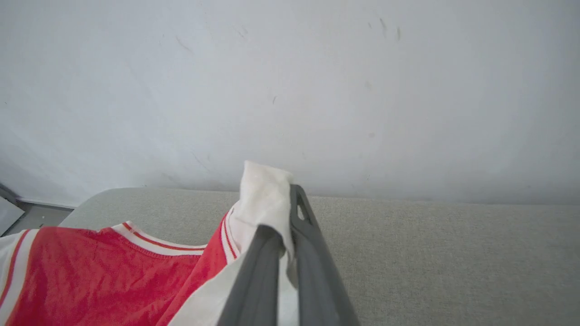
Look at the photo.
farther from camera (pixel (386, 107) vs pixel (433, 15)): pixel (386, 107)
pixel (282, 89) depth from viewpoint: 34.2 centimeters
pixel (386, 107)–pixel (379, 142) distance: 6.8 centimeters
range pixel (433, 15) to pixel (381, 214): 24.5 centimeters
distance camera to pixel (379, 142): 37.1 centimeters
distance between pixel (369, 215) and pixel (493, 48): 24.3 centimeters
